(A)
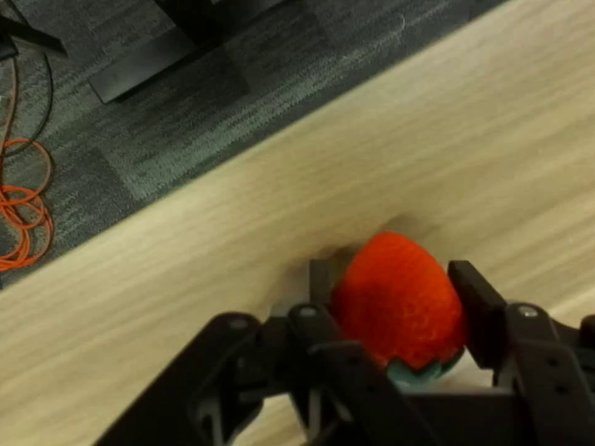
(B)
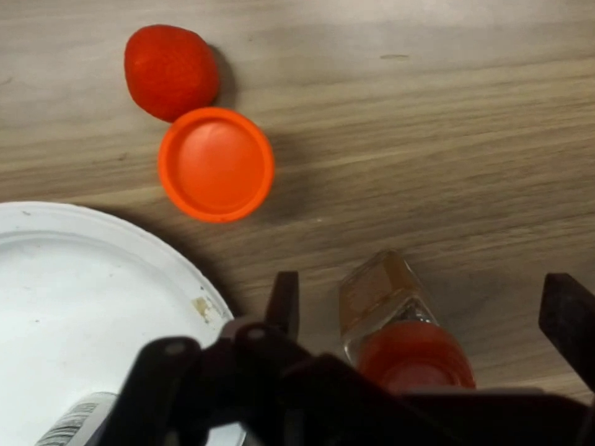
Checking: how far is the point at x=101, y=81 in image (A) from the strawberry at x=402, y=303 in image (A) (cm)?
116.5
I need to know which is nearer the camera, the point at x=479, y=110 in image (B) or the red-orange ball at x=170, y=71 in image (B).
red-orange ball at x=170, y=71 in image (B)
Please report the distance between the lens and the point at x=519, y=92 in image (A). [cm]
17.5
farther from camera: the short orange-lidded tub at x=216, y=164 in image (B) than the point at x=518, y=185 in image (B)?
no
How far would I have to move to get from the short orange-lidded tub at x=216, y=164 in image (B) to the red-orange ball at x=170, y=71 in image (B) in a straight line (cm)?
4.6
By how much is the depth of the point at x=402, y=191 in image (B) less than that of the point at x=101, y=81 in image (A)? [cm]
86.6
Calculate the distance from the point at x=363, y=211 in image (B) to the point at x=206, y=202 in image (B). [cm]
9.2
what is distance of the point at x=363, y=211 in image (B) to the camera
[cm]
25.9
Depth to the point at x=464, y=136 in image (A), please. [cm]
17.8
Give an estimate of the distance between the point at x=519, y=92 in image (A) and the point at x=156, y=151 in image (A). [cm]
115.1
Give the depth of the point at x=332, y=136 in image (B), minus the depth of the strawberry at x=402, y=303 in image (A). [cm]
11.0
